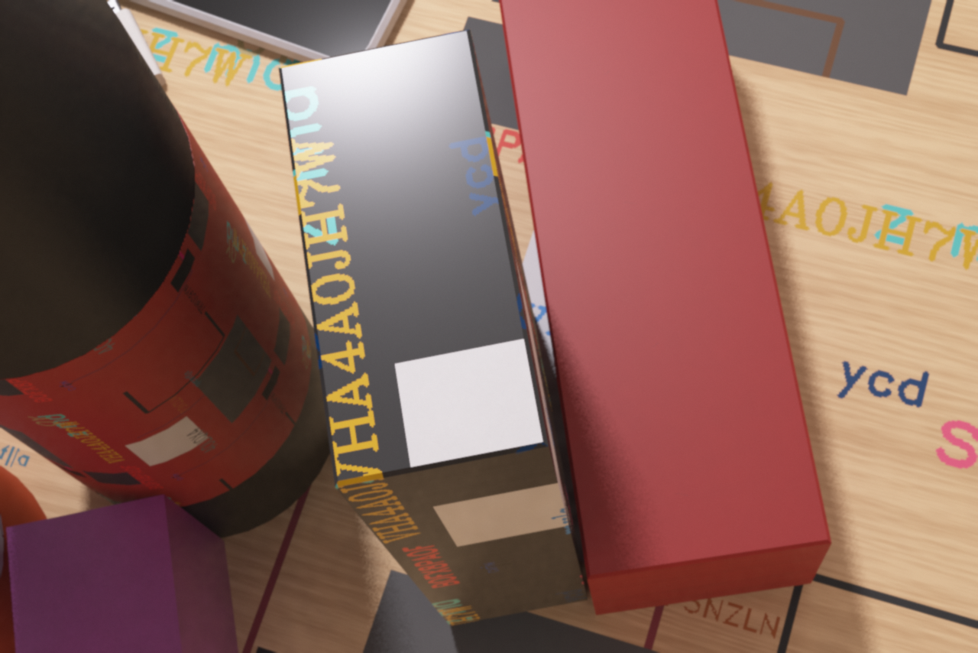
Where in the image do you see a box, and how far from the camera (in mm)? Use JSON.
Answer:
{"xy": [429, 328], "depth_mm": 280}

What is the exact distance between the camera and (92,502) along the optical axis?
446 millimetres

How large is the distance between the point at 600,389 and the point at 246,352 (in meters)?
0.089

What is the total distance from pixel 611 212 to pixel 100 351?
151 millimetres

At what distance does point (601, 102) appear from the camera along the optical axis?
411 millimetres

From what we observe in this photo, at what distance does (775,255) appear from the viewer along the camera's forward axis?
450 mm

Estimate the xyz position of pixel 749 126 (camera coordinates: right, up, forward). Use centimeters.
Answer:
(7.9, 6.0, 46.5)

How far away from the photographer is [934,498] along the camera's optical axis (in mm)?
422

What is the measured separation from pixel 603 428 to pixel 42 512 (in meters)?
0.172

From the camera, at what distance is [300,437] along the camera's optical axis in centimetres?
41.5

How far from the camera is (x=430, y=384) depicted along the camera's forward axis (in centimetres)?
27.7

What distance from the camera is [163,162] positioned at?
0.289m

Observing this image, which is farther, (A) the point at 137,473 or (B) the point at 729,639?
(B) the point at 729,639

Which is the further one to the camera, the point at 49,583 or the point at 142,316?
the point at 49,583

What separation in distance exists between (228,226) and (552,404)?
13.9 centimetres

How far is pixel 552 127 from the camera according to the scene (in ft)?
1.346

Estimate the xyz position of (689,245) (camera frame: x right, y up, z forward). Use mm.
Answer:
(51, 21, 395)

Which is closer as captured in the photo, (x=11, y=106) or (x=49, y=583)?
(x=11, y=106)
